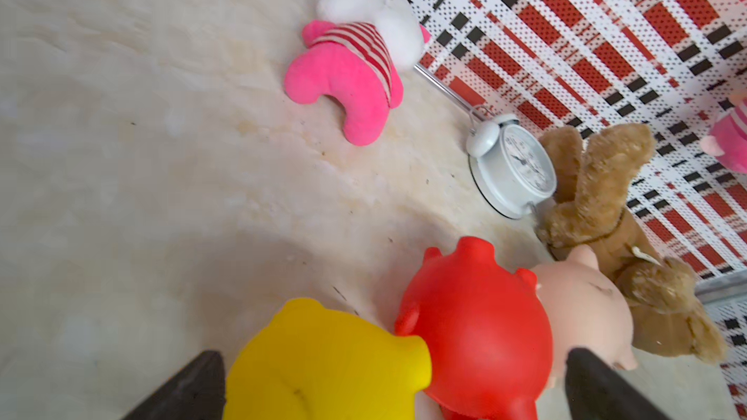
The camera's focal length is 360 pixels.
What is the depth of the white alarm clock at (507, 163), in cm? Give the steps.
Actual span: about 11.7 cm
Opposite edges: (478, 125), (537, 203)
Span in the image = sqrt((537 - 478)^2 + (203 - 125)^2) = 98 px
Depth = focal length * actual span / span in the image = 360 * 11.7 / 98 = 43.0 cm
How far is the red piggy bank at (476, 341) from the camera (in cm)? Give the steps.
Actual span: about 11.1 cm
Opposite edges: (395, 325), (552, 357)
Span in the image = sqrt((552 - 395)^2 + (357 - 325)^2) = 160 px
Depth = focal length * actual span / span in the image = 360 * 11.1 / 160 = 25.0 cm
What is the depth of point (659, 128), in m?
0.57
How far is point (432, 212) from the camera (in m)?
0.39
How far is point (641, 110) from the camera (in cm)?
55.9
